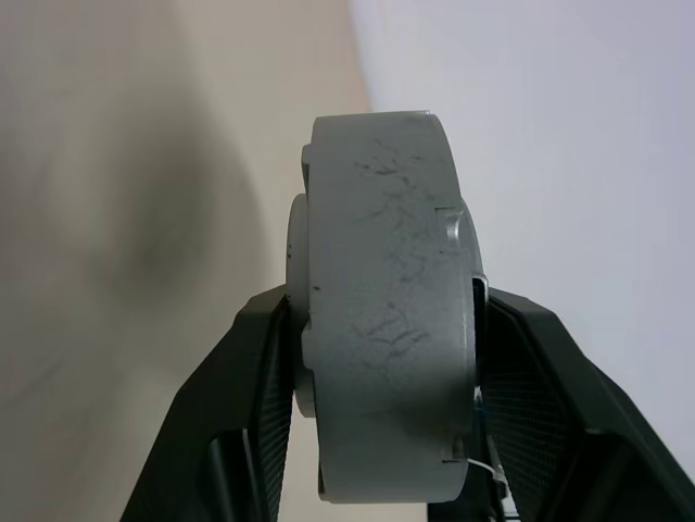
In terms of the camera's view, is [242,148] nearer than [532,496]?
No

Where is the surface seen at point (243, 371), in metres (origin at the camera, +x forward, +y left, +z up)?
(0.068, 0.016, -0.017)

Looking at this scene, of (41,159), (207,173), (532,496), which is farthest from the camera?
(207,173)

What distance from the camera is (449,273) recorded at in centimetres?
7.4

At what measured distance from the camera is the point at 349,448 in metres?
0.08

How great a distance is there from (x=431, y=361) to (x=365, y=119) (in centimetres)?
5.6

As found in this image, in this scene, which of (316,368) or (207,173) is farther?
(207,173)

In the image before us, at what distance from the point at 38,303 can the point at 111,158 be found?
0.04 meters

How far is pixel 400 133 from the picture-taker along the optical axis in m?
0.09

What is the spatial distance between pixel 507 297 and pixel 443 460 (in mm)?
35

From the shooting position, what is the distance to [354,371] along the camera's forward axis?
0.236 ft

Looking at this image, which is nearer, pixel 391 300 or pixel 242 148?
pixel 391 300

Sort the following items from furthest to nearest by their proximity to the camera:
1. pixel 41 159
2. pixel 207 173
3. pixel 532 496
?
pixel 207 173 → pixel 41 159 → pixel 532 496

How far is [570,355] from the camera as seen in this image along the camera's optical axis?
0.07 meters

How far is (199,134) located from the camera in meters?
0.15

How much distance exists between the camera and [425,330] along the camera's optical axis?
0.235 feet

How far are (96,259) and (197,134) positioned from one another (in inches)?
2.71

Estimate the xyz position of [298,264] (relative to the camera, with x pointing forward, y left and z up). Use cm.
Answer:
(9.0, 1.0, 0.0)

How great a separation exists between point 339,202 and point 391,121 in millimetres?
27

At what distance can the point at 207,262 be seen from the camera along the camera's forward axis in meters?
0.14

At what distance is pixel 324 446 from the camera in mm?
78

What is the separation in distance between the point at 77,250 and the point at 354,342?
69 millimetres

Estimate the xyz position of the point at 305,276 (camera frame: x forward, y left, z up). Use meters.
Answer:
(0.088, 0.008, -0.003)
